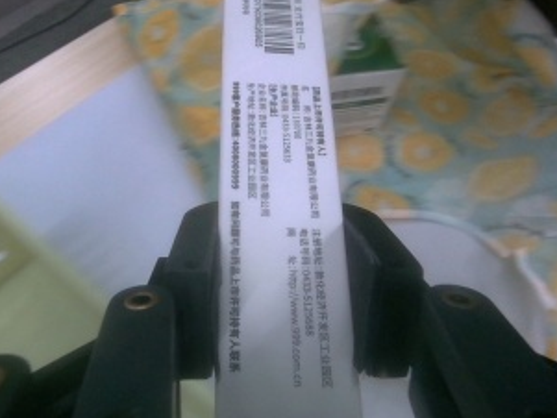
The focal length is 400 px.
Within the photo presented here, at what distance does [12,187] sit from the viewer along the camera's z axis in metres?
0.312

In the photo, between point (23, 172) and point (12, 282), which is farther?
point (23, 172)

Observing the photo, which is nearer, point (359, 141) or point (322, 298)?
point (322, 298)

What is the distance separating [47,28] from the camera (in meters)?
1.377

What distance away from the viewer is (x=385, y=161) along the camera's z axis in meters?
0.365

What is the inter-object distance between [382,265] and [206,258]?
2.9cm

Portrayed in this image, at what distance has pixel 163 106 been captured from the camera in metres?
0.375

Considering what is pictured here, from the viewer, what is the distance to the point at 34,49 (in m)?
1.321

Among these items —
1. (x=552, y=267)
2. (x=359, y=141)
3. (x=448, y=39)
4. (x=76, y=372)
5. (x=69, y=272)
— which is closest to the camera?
(x=76, y=372)

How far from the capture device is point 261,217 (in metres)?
0.079

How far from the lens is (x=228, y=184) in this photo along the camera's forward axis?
8.1 centimetres

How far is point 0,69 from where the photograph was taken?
1.252 meters

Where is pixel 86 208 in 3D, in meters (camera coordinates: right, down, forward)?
(-0.156, -0.001, 0.312)

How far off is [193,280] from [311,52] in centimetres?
6.6

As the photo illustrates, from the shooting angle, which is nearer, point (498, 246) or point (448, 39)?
point (498, 246)

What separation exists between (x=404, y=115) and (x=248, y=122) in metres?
0.340

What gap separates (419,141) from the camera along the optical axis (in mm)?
381

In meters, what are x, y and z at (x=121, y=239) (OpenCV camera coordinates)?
(-0.123, 0.024, 0.302)

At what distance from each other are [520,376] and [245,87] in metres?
0.073

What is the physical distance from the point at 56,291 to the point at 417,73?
391mm

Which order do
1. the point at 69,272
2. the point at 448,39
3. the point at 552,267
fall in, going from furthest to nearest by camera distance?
1. the point at 448,39
2. the point at 552,267
3. the point at 69,272

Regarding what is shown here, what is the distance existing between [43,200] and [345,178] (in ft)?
0.823

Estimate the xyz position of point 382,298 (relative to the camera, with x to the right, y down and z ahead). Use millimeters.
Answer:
(17, 15, 67)
